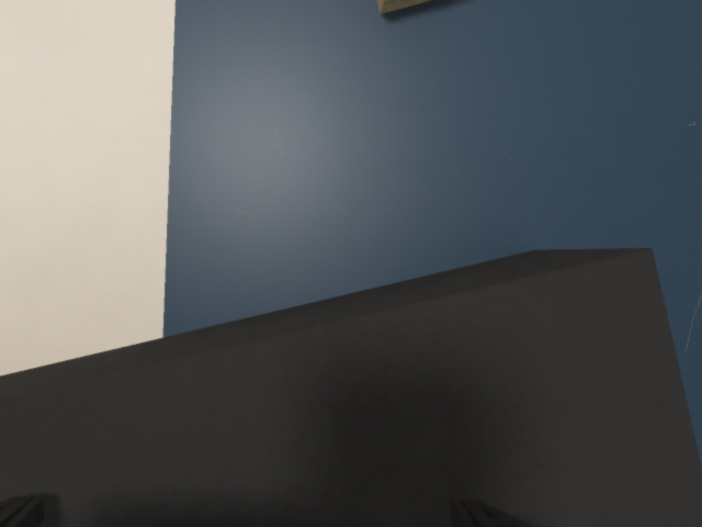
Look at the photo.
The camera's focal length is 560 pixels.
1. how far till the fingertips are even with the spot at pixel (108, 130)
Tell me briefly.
8.4 cm ahead.
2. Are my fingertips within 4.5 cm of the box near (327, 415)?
Yes.
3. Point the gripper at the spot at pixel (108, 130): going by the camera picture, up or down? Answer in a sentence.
It's up.
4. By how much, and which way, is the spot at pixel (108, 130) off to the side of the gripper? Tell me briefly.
About 6.1 cm to the left.
